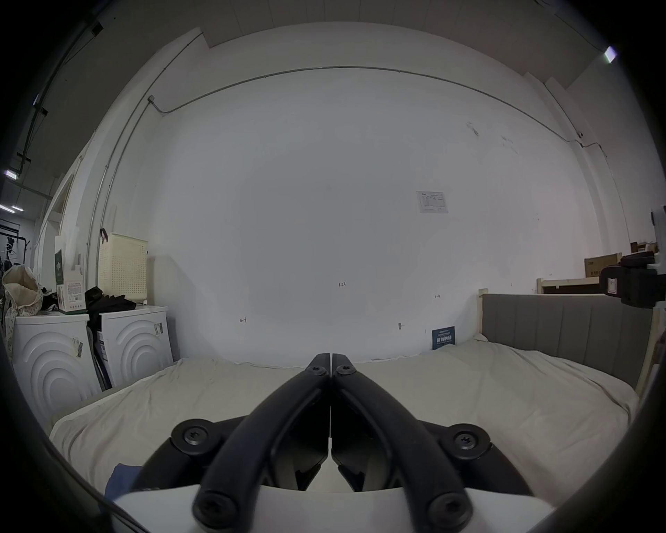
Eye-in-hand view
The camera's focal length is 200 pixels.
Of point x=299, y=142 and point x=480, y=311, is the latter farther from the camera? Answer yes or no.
no
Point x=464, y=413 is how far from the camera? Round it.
approximately 41 cm
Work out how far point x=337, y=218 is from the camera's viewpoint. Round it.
approximately 119 cm
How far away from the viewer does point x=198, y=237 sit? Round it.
approximately 119 cm
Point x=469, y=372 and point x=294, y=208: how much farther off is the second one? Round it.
approximately 54 cm
